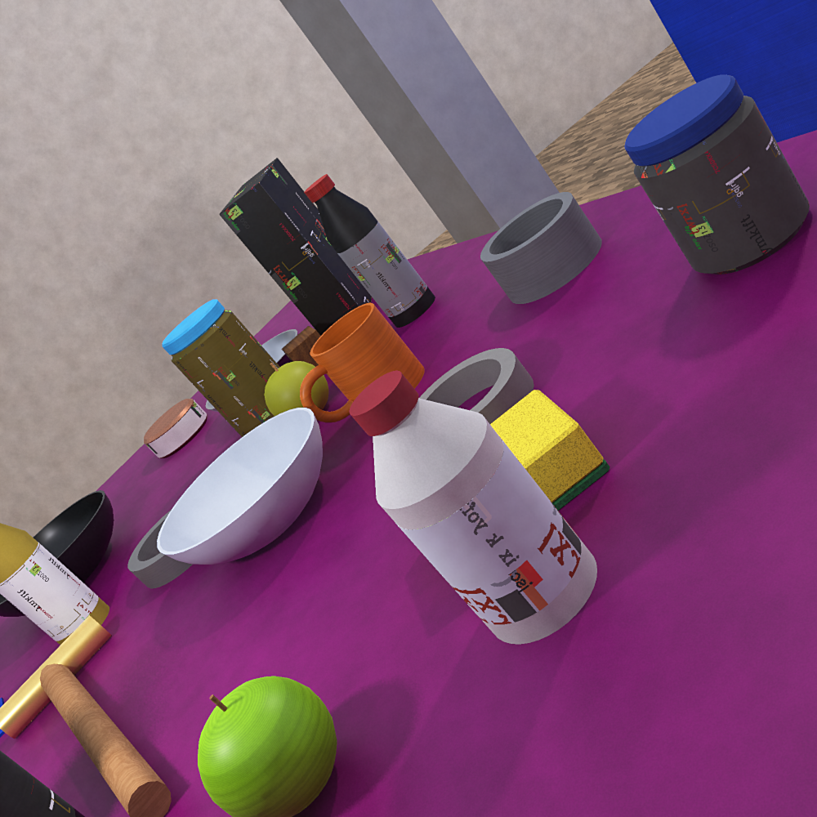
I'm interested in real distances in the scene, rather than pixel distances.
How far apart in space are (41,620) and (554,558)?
577 mm

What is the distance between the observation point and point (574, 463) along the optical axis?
0.492 m

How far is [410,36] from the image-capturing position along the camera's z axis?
2.072 m

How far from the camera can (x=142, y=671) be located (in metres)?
0.690

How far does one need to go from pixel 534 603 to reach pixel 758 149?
0.319 m

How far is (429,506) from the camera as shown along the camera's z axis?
39.4cm

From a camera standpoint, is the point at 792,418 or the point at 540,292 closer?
the point at 792,418

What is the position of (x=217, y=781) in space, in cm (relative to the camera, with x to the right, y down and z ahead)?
(-8.9, 17.4, 41.5)

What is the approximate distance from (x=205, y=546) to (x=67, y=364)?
3.200 m

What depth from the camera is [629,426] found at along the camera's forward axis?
20.50 inches

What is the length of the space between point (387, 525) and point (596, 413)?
16.6 cm

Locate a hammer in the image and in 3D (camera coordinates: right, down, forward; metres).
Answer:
(87,722), at (-0.222, 0.218, 0.617)

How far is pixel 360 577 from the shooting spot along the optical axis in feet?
1.923

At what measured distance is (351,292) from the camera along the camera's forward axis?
1.057m

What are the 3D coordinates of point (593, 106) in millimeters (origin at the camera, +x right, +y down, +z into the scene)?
(800, -1305, 3848)

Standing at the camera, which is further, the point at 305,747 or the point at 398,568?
the point at 398,568

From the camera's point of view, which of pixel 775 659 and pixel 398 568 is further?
pixel 398 568

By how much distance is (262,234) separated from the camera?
1010 millimetres
